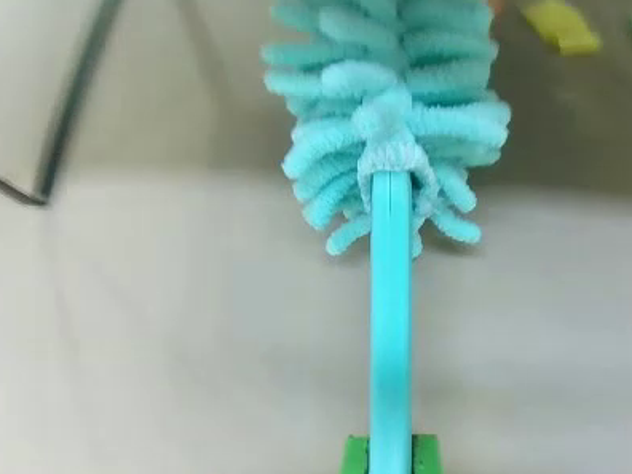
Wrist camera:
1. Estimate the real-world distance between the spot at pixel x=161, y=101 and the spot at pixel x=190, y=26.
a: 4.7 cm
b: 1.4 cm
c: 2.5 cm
a
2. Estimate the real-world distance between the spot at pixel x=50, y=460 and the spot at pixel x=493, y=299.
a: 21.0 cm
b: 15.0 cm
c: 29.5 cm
a
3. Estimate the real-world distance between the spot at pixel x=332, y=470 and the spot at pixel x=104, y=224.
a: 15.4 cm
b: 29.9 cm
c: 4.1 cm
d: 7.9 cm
a
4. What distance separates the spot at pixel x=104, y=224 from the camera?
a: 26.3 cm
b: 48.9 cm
a
